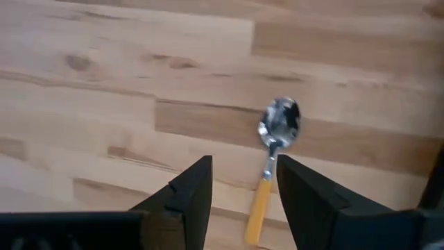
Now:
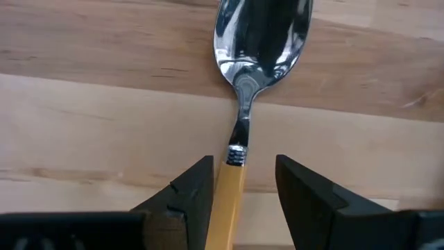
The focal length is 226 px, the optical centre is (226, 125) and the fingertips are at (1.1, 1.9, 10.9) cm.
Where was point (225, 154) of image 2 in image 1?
[260, 175]
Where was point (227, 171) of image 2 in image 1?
[260, 185]
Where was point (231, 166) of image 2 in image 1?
[264, 181]
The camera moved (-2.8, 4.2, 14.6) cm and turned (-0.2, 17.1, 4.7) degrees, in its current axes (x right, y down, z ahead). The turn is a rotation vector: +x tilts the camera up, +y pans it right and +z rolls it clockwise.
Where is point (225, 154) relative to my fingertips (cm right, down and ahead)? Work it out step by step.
Match in image 1: (260, 175)
Lens distortion: small, but there's too little parallax to triangulate reliably
Estimated depth ~ 12.3 cm
Right of the camera = (x - centre x) * depth / focal length = (225 - 226) * 12.3 / 226 = -0.1 cm
Down from the camera = (y - centre y) * depth / focal length = (154 - 125) * 12.3 / 226 = 1.6 cm
Offset = (right, down, depth) - fingertips = (-0.1, 1.6, 12.3) - (1.1, 1.9, 10.9) = (-1.2, -0.3, 1.4) cm
Is that point where the fingertips would close? maybe
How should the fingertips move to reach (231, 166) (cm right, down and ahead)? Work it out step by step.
Match in image 1: (264, 181)
Lens distortion: small, but there's too little parallax to triangulate reliably
Estimated depth ~ 12.0 cm
Right of the camera = (x - centre x) * depth / focal length = (231 - 226) * 12.0 / 226 = 0.3 cm
Down from the camera = (y - centre y) * depth / focal length = (166 - 125) * 12.0 / 226 = 2.2 cm
Offset = (right, down, depth) - fingertips = (0.3, 2.2, 12.0) - (1.1, 1.9, 10.9) = (-0.8, 0.3, 1.1) cm
Is that point where the fingertips would close? maybe
